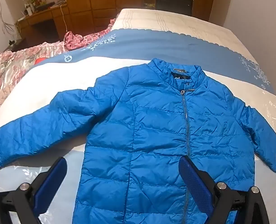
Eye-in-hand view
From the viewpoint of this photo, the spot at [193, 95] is 38.8 cm away.
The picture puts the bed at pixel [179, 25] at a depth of 70.0 cm.
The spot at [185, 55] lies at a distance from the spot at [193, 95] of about 21.7 cm.
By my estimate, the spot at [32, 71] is 44.2 cm from the camera.
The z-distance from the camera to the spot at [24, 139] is 26.0 cm.
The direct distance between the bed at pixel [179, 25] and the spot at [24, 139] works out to 92.8 cm.
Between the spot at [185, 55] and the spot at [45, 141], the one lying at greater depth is the spot at [185, 55].
